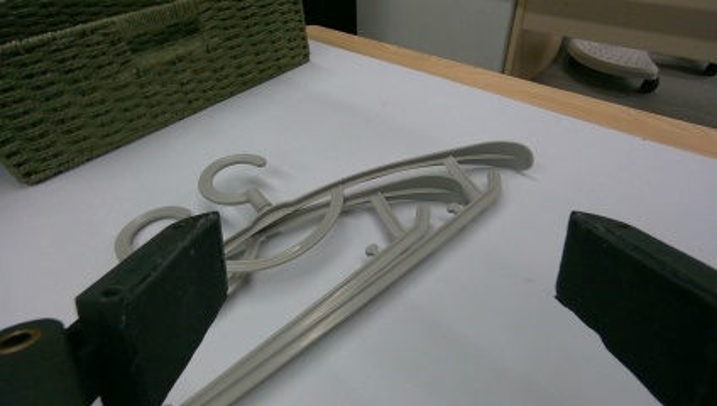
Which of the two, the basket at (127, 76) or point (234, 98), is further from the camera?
Point (234, 98)
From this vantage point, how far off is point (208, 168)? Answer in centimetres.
31.8 cm
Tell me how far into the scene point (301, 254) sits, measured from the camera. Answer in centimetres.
27.7 cm
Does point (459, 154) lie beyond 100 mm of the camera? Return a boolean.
True
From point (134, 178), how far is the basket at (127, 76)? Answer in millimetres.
110 mm
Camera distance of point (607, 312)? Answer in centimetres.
7.9 cm
